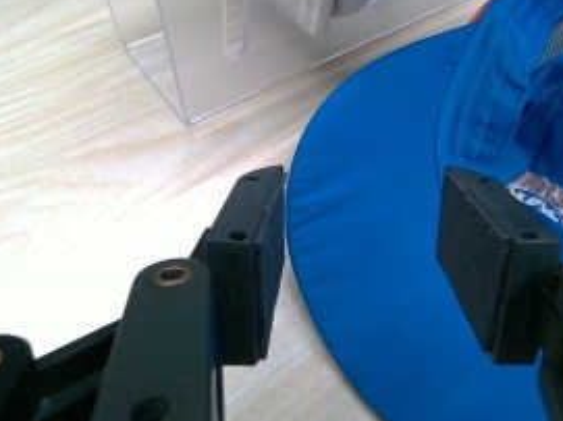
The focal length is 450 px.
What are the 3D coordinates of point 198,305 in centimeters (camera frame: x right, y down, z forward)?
(-1.2, 1.4, 6.9)

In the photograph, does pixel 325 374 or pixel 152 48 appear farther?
pixel 152 48

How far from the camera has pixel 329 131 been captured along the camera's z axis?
195 millimetres

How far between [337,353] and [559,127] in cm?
13.8

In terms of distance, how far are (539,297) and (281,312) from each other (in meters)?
0.101

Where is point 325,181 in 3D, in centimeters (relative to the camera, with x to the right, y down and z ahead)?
(1.8, -1.2, 18.4)

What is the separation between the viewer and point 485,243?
0.254 ft

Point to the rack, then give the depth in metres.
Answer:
(196, 30), 0.173 metres

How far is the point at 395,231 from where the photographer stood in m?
0.174

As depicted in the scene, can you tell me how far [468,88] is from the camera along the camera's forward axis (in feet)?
0.641

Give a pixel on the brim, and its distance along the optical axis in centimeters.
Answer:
(362, 299), 16.0 centimeters

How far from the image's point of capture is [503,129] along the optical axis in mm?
194

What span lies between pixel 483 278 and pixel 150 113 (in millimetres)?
174

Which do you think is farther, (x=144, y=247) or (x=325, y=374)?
(x=144, y=247)

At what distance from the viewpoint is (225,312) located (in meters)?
0.082

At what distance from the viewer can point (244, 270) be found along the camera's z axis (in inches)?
3.15

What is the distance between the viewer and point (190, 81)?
189mm

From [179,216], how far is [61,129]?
71 mm

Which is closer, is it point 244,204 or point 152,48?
point 244,204
